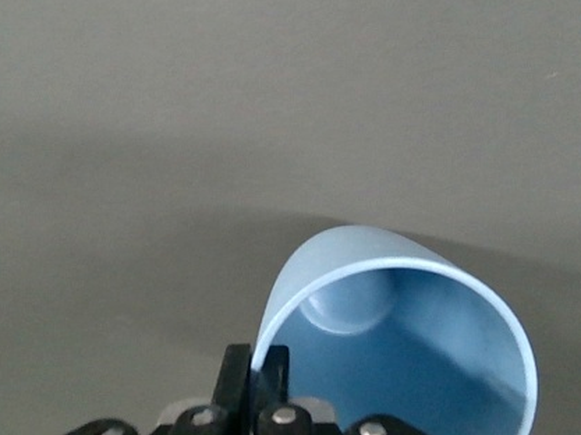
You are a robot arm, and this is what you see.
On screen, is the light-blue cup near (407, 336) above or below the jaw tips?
Above.
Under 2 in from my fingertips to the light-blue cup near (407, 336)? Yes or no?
No.
